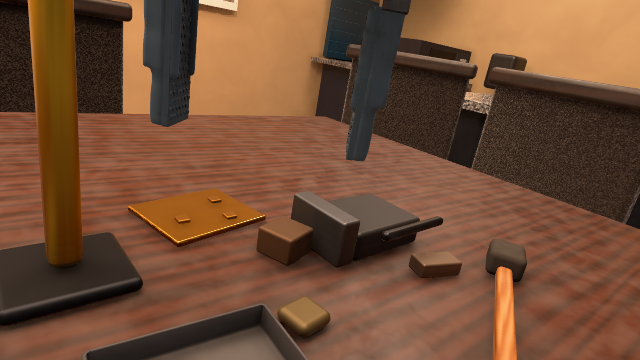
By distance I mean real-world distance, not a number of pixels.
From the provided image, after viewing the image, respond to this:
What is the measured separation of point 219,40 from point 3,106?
79.07 inches

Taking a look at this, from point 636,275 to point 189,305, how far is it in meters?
0.635

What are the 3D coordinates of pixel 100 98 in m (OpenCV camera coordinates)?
(-0.650, -0.241, 1.165)

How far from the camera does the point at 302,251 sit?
0.473m

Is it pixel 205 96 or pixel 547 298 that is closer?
pixel 547 298

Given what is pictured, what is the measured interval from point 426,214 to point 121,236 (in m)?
0.475

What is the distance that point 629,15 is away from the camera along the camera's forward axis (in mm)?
2589

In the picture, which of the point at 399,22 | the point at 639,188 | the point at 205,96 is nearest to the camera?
the point at 399,22

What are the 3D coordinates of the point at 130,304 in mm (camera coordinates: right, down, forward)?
(-171, 112, 355)

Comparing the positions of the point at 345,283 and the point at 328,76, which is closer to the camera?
the point at 345,283

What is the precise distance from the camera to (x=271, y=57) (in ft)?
10.473

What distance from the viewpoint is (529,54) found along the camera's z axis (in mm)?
3066

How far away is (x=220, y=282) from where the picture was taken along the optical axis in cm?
40.7

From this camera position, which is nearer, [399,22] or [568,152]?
[399,22]

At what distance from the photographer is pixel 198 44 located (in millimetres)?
2776

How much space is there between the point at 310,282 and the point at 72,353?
0.224 metres

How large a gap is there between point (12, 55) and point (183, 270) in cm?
96.9

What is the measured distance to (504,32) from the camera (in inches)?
125.61

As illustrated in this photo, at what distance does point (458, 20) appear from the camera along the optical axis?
11.393 ft

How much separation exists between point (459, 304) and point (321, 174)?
0.422 m

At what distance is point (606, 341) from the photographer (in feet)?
1.374

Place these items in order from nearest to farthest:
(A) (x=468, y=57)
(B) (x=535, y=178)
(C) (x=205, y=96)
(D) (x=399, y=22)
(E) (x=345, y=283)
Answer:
(D) (x=399, y=22), (E) (x=345, y=283), (B) (x=535, y=178), (C) (x=205, y=96), (A) (x=468, y=57)

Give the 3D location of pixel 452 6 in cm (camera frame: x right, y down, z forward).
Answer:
(117.9, -154.4, 350.2)
